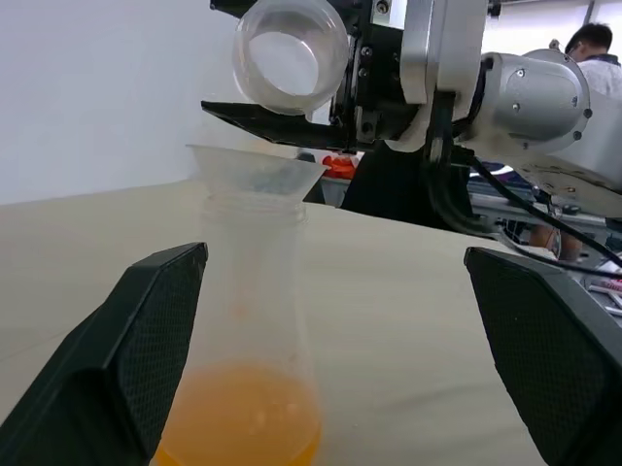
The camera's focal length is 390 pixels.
Question: At what distance from the camera does the spot at (x=342, y=33) appear (mm)? Answer in JSON.
Answer: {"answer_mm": 176}

Question: How far away from the viewer does the spot at (x=138, y=451) sit (mm)? Answer in JSON.
Answer: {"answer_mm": 65}

Question: What's the distance between the spot at (x=342, y=33) and the spot at (x=150, y=332) (mm)? Answer in JSON.
Answer: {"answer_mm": 161}

Question: Which of these two is further from the camera: the spot at (x=386, y=102), the spot at (x=150, y=332)? Answer in JSON.
Answer: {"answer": "spot at (x=386, y=102)"}

Question: Is the separation between the spot at (x=467, y=139) and the camera under 550 millimeters? Answer in JSON.
Answer: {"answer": true}

Question: How far is the spot at (x=341, y=37) beyond the spot at (x=142, y=417) as seen from the camera (mm)? Answer in JSON.
Answer: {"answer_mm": 111}

